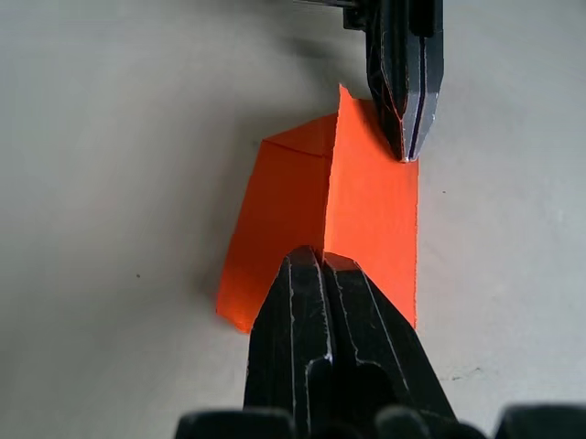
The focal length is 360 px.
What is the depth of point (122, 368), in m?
0.12
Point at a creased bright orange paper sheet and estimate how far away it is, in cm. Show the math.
Pixel: (361, 206)
Endpoints: (241, 208), (416, 212)
Size in the image = √((416 − 241)² + (212 − 208)²) = 175 px
Real size ≈ 7.7 cm
Depth = focal length × real size / size in the image = 360 × 7.7 / 175 = 15.8 cm
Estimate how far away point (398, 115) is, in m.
0.15
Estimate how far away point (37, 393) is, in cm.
11.0
